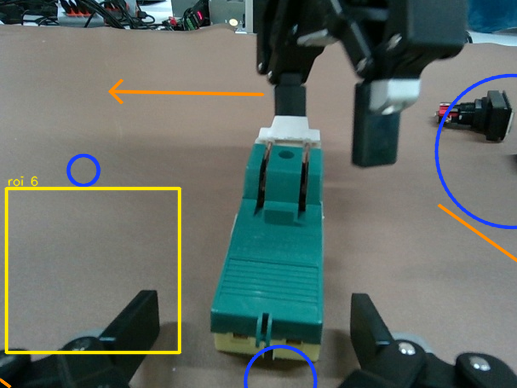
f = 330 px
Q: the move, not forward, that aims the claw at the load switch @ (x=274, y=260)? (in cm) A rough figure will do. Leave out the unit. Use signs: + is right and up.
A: [1, 3]
